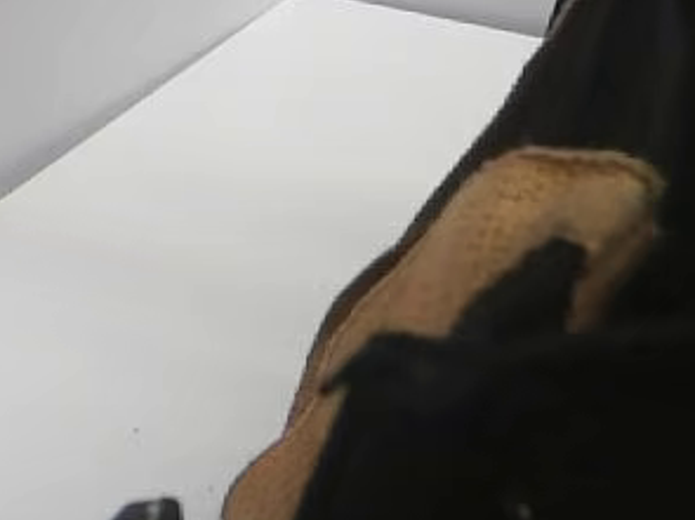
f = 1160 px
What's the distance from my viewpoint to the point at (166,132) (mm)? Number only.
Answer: 647
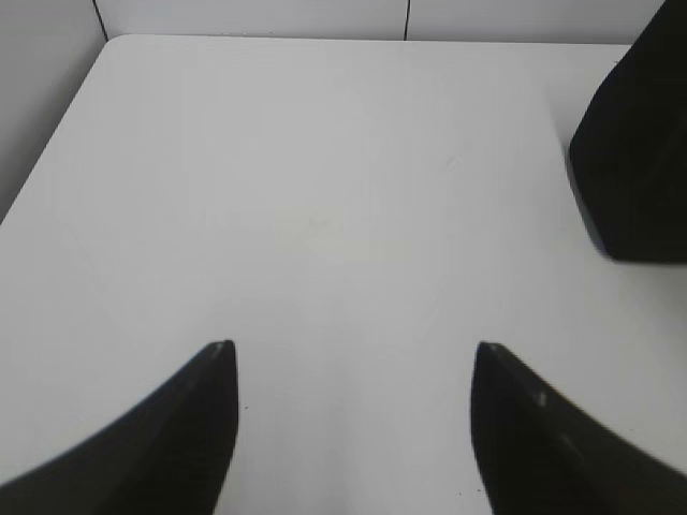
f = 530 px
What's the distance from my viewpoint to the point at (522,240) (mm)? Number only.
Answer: 427
